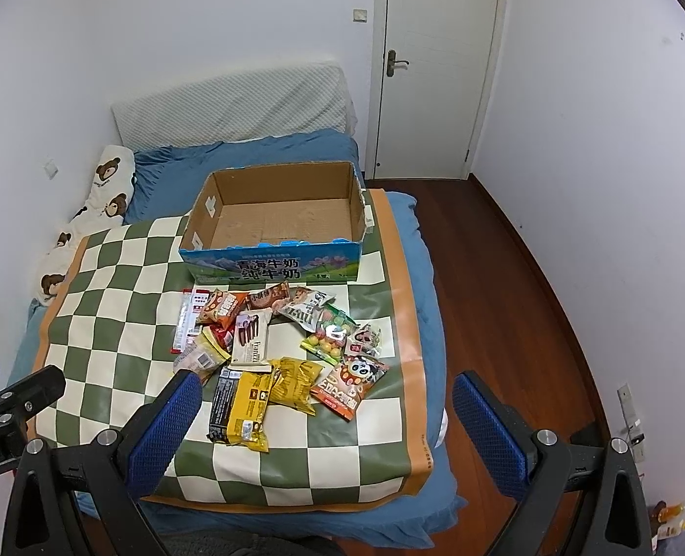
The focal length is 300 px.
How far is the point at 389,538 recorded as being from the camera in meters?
0.55

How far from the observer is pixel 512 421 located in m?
0.08

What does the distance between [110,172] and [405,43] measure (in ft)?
6.15

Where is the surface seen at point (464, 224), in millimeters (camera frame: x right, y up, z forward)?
(831, 364, 1925)

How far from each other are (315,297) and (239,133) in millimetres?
1609

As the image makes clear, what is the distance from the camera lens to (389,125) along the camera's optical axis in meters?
1.89

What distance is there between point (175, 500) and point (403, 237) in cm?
72.3

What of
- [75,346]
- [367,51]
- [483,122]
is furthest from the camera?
[483,122]

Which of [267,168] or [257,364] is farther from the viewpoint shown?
[267,168]

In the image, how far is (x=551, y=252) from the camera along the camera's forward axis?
1525mm

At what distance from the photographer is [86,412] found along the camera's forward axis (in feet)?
1.26

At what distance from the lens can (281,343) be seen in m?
0.51

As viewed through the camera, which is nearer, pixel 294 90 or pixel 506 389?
pixel 506 389

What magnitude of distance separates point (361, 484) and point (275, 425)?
0.555 feet

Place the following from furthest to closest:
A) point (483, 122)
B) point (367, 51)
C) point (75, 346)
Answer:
point (483, 122)
point (367, 51)
point (75, 346)

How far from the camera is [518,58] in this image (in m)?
1.29

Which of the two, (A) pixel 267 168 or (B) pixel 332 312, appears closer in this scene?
(B) pixel 332 312

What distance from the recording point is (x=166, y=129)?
151.3 cm

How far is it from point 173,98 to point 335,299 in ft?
5.69

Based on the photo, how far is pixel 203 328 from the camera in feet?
1.69

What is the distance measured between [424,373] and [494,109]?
208.4cm

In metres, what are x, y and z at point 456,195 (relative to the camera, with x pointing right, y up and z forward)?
(0.874, 0.626, 2.132)

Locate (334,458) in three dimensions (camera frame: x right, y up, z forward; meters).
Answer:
(-0.009, -0.276, 0.403)
